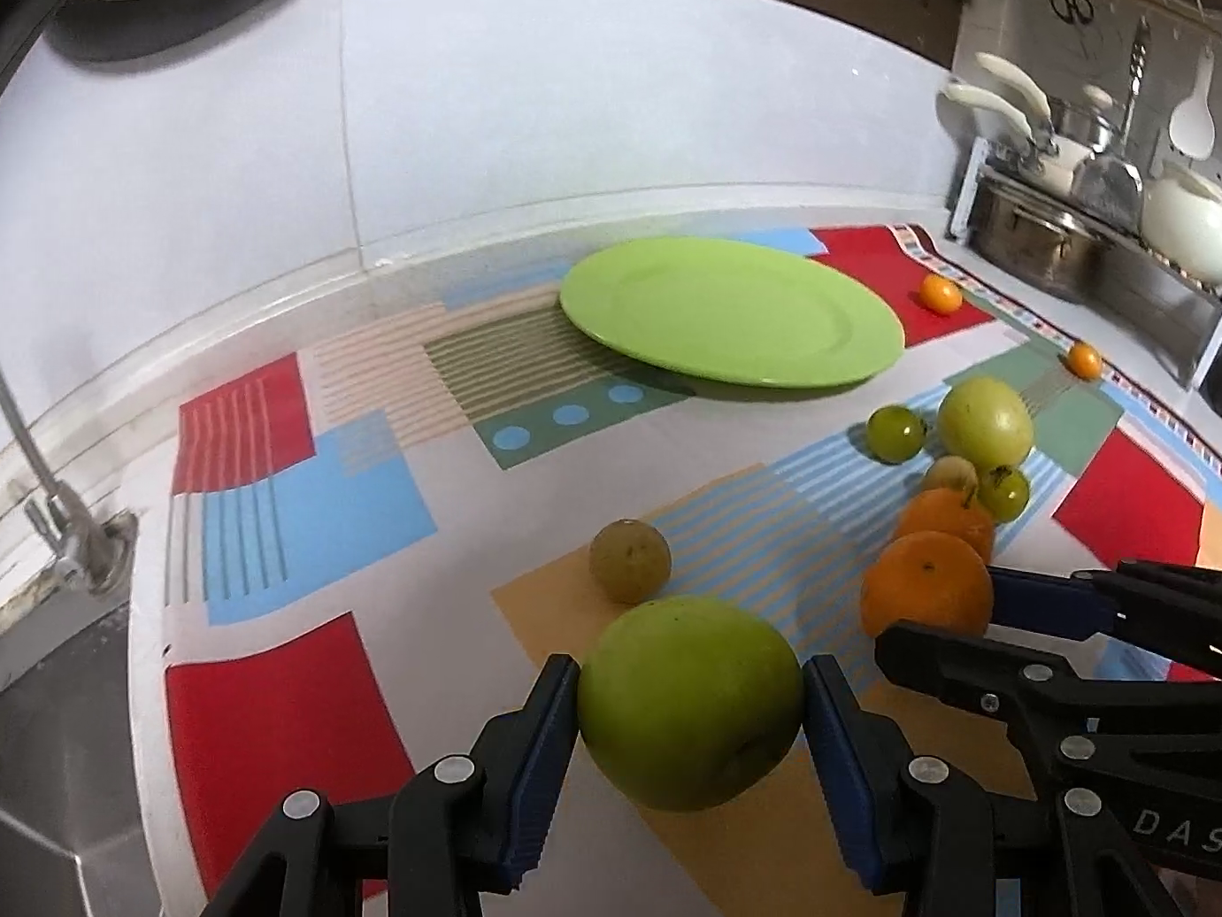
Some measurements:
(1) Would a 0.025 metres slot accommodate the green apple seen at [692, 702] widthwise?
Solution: Nope.
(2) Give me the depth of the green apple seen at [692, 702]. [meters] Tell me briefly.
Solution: The green apple seen at [692, 702] has a depth from the camera of 0.095 metres.
